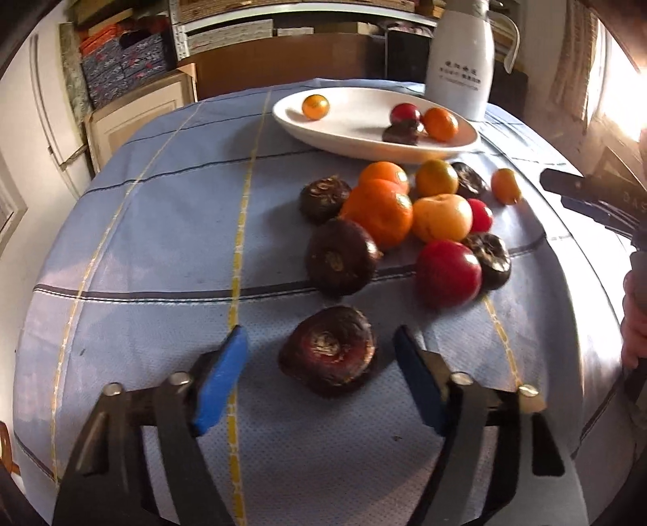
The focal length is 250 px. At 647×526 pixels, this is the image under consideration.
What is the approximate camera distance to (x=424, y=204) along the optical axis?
14.6 centimetres

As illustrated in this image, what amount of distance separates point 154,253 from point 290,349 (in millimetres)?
142

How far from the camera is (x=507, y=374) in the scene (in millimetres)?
104

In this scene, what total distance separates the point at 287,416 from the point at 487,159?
35.8cm

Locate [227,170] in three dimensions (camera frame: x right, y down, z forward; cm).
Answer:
(-9.5, -9.9, 23.0)

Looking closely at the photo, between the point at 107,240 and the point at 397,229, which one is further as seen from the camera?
the point at 107,240

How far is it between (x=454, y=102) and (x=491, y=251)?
0.406 m

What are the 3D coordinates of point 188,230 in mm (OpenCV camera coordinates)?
(-106, -29, 179)

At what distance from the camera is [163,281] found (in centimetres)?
14.9

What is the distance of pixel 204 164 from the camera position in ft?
0.799

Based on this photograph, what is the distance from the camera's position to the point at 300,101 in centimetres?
29.5

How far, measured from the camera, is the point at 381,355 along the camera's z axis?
11.9 centimetres

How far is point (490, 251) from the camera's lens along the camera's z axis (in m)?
0.133

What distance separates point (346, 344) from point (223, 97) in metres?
0.587

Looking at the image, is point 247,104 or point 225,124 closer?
point 225,124

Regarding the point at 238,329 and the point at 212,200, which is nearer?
the point at 238,329

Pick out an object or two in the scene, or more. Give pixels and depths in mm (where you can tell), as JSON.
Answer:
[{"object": "dark brown fruit", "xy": [330, 352], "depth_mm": 101}, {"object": "white thermos jug", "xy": [461, 57]}, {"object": "white oval plate", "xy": [356, 140], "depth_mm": 183}]

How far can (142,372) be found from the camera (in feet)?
0.357
